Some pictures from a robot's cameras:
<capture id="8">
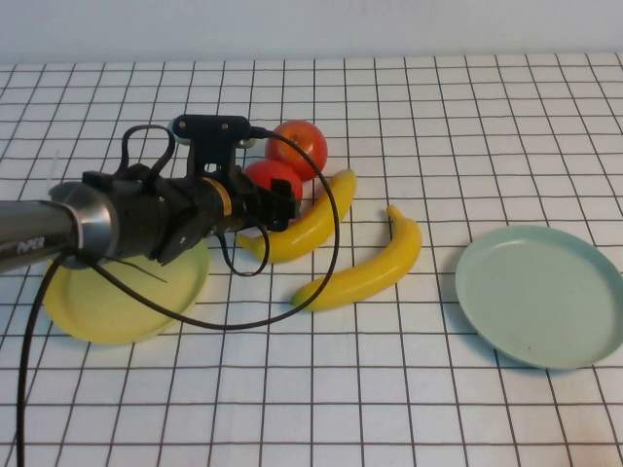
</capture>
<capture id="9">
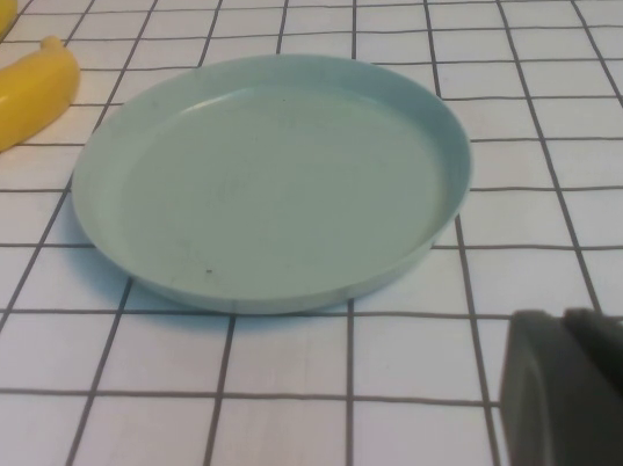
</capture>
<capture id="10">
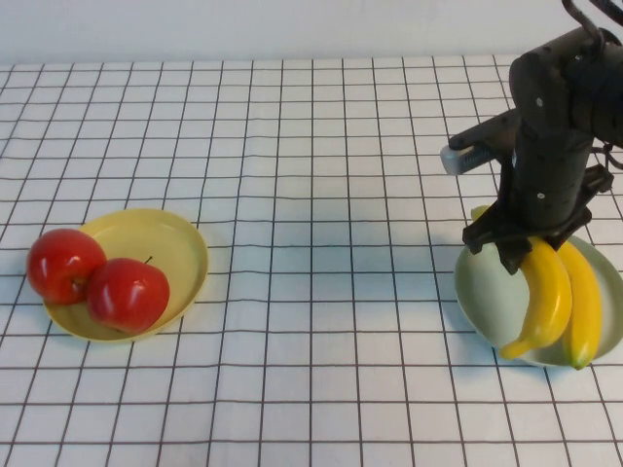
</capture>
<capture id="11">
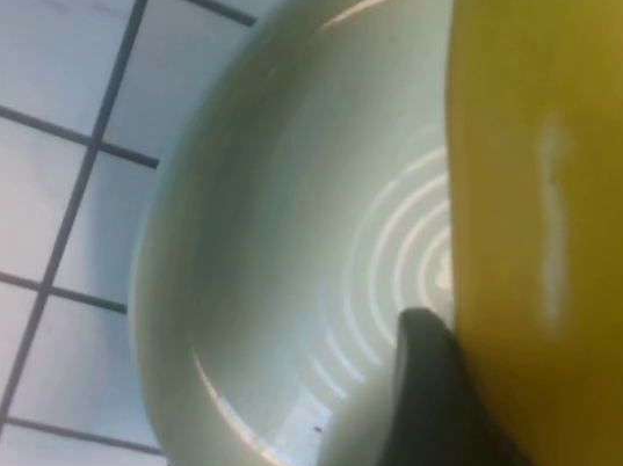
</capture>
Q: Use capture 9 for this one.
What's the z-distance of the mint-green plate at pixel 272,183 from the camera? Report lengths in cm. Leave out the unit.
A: 36.8
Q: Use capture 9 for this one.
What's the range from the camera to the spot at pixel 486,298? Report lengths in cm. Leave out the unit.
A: 30.8
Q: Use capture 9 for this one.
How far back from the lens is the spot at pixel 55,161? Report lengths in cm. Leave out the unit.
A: 39.7
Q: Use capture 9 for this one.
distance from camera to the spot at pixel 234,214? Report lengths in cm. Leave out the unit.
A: 35.1
